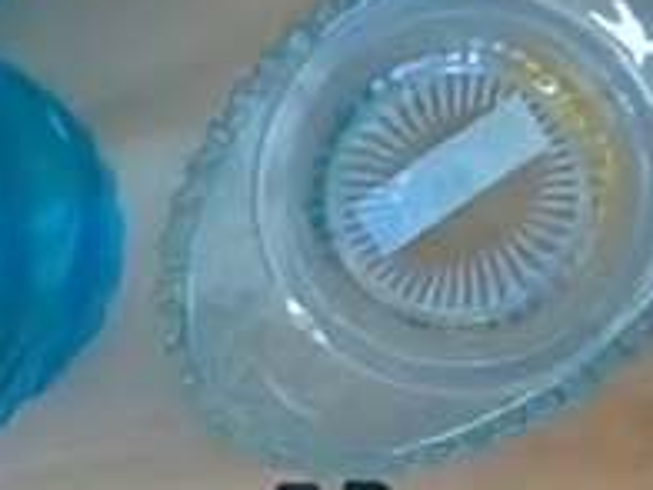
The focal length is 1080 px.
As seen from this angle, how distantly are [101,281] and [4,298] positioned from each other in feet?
0.166

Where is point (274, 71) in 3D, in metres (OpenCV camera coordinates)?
(-0.008, -0.026, 0.170)

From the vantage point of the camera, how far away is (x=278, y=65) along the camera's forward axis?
169mm

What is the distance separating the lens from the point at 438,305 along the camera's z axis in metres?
0.167

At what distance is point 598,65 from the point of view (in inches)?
6.43

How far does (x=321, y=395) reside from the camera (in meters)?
0.171

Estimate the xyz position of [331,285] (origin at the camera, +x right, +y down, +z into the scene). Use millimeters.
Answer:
(0, 6, 168)

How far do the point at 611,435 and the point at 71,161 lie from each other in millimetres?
91

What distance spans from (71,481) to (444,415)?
0.210 ft

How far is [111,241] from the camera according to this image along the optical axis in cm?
16.5

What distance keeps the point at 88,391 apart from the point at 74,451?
11mm

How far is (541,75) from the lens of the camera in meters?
0.164

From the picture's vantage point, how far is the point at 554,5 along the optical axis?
0.538ft

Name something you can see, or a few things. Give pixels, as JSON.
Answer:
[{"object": "clear vase", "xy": [478, 168]}]

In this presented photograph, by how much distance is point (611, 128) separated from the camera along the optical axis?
164 millimetres
